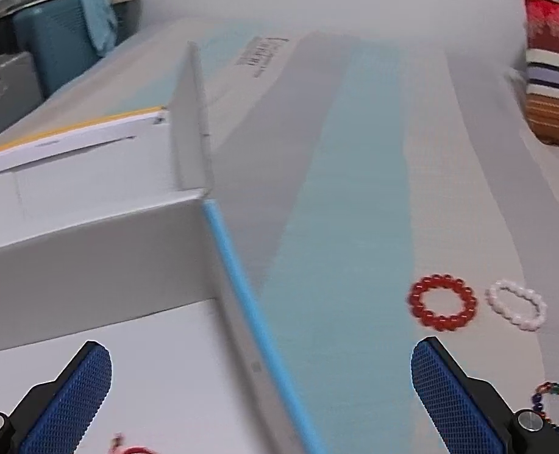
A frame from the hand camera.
**Question:** depth check: the point at (103, 224) vs the point at (190, 11), which is farther
**Answer:** point at (190, 11)

**Question:** Camera distance of the point at (422, 213) in centimetres? Leave out the unit.
**Answer:** 47.1

**Question:** How far back from the lens is the point at (195, 406) in centimetres? Leave out the unit.
**Answer:** 26.7

**Question:** what's the gap in depth from the point at (21, 236) to the point at (251, 13)
[centimetres] Leave out the unit.
**Answer:** 88.7

**Question:** How far does the open white box @ (68, 270) lie from the point of view of this shot in centimetres? Leave out the unit.
**Answer:** 25.9

**Question:** Work out how far the point at (190, 11) is from the open white box @ (68, 270). [centimetres] Leave out the unit.
**Answer:** 120.2

**Question:** Next, the distance between the point at (251, 13) and the point at (21, 236). [centimetres] Leave out the unit.
**Answer:** 115.0

